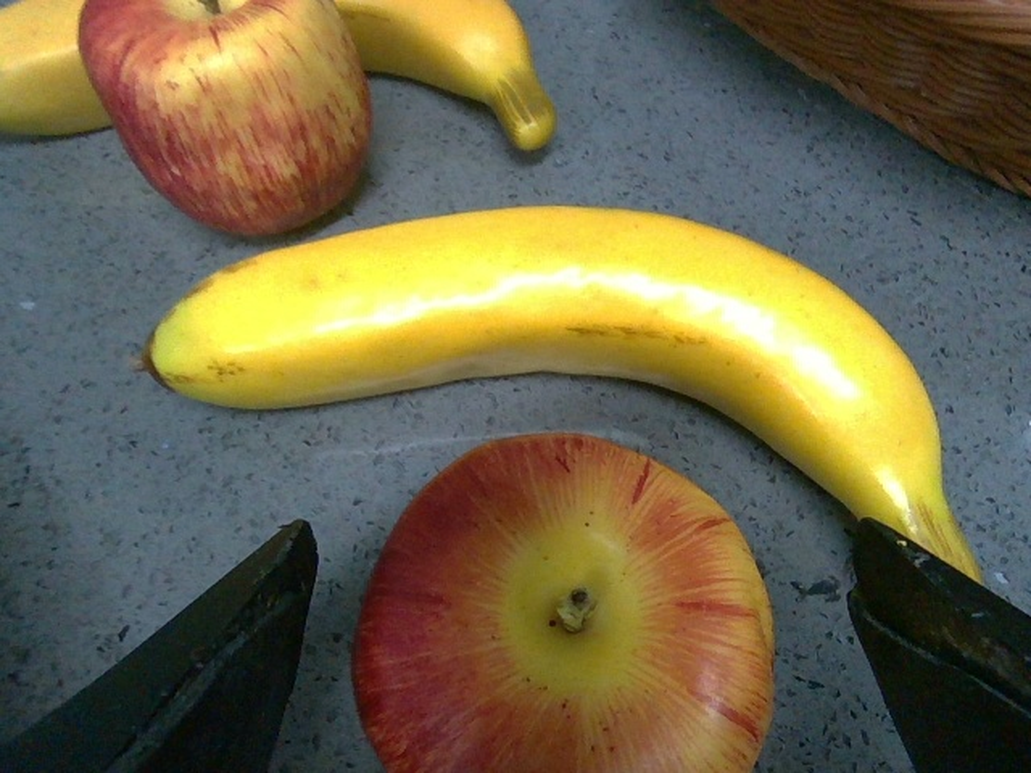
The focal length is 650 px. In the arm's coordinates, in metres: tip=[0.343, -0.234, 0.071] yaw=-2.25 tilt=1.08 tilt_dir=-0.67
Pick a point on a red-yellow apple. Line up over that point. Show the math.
Red-yellow apple: at (563, 611)
Spot straight below the gripper: (571, 531)
Error right in the image ≈ -0.002 m
Error up in the image ≈ -0.013 m
Image right, in the arm's axes = (cos(yaw), sin(yaw)) = (cos(-2.25), sin(-2.25)) = (-0.628, -0.778)
Image up, in the arm's axes = (-sin(yaw), cos(yaw)) = (0.778, -0.628)
Move = error right × image right + error up × image up = -0.002 × (-0.628, -0.778) + (-0.013) × (0.778, -0.628) = (-0.009, 0.010) m
Target = tip + move = (0.343, -0.234) + (-0.009, 0.010) = (0.334, -0.224) m
Distance to move = √((-0.009)² + 0.010²) = 0.013 m
Lined up already (within 0.02 m)? 0.013 < 0.02, so yes
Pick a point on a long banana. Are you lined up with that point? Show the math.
Long banana: at (550, 308)
Spot straight below the gripper: (571, 531)
Error right in the image ≈ -0.002 m
Error up in the image ≈ 0.059 m
Image right, in the arm's axes = (cos(yaw), sin(yaw)) = (cos(-2.25), sin(-2.25)) = (-0.628, -0.778)
Image up, in the arm's axes = (-sin(yaw), cos(yaw)) = (0.778, -0.628)
Move = error right × image right + error up × image up = -0.002 × (-0.628, -0.778) + 0.059 × (0.778, -0.628) = (0.047, -0.035) m
Target = tip + move = (0.343, -0.234) + (0.047, -0.035) = (0.390, -0.269) m
Distance to move = √(0.047² + (-0.035)²) = 0.059 m
Lined up (within 0.02 m)? 0.059 ≥ 0.02, so no
